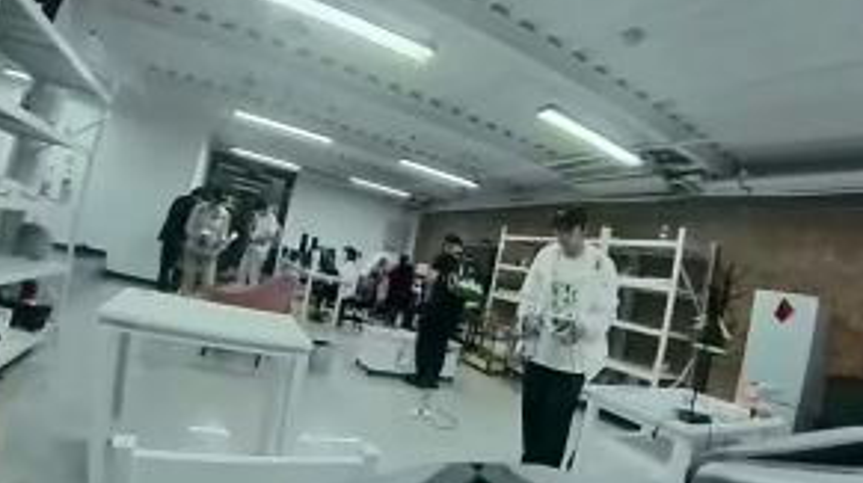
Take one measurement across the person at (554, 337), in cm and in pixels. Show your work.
Physical size ≈ 45.2 cm
Opposite edges: (520, 337), (606, 337)
Size in the image = 606 - 520 = 86 px
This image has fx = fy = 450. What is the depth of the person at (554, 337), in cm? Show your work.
Depth = focal length · physical size / size in the image = 450 · 45.2 / 86 = 236.5 cm
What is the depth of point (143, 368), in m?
2.803
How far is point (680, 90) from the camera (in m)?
3.260
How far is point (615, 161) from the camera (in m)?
5.005
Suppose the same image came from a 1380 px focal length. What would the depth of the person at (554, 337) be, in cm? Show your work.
Depth = focal length · physical size / size in the image = 1380 · 45.2 / 86 = 725.3 cm
